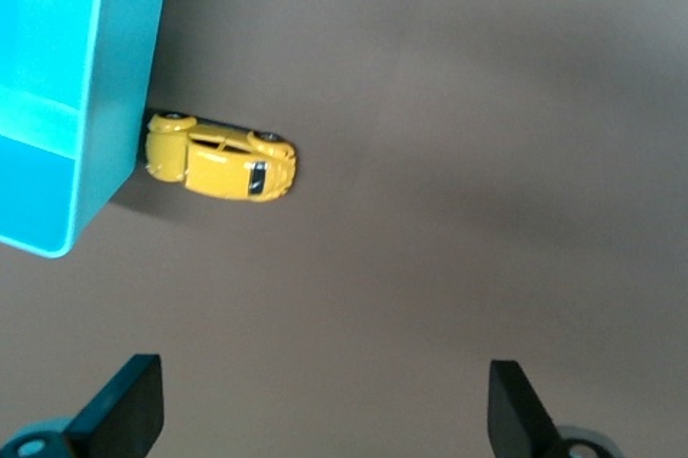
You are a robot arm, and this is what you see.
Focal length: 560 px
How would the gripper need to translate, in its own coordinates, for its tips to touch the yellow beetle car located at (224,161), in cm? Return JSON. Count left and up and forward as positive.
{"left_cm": 8.1, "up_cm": 5.7, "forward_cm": 21.2}
